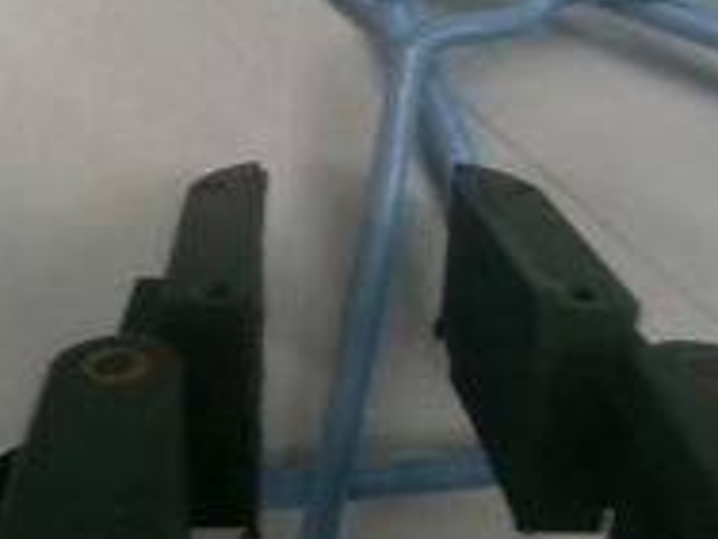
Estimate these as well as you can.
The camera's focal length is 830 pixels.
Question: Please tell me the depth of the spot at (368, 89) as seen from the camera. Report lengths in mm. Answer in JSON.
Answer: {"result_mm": 119}

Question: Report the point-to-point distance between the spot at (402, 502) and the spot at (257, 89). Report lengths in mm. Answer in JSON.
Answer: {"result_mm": 61}

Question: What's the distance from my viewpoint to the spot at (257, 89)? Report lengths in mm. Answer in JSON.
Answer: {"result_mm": 116}

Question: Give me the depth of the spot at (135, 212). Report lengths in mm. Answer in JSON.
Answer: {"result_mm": 114}

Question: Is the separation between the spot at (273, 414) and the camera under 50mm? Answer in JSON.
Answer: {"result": false}

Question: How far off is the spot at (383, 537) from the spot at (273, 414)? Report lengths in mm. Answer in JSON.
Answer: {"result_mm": 23}

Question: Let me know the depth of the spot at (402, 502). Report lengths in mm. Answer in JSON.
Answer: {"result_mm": 119}

